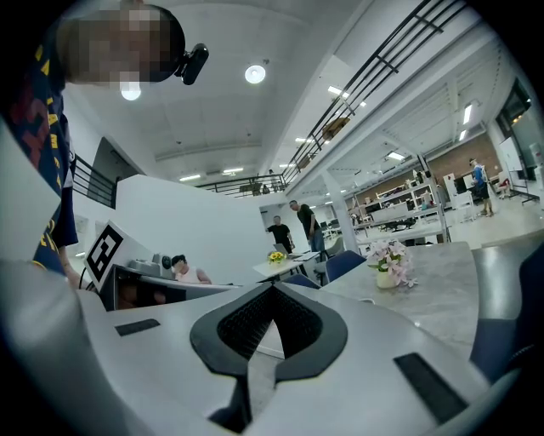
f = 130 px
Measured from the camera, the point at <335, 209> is 303 centimeters away.
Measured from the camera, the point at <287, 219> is 531 centimeters away.
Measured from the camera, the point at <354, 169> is 391 centimeters away.
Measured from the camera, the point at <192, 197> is 250 centimeters away.
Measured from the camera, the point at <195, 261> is 216 centimeters away.
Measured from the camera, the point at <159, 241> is 189 centimeters away.
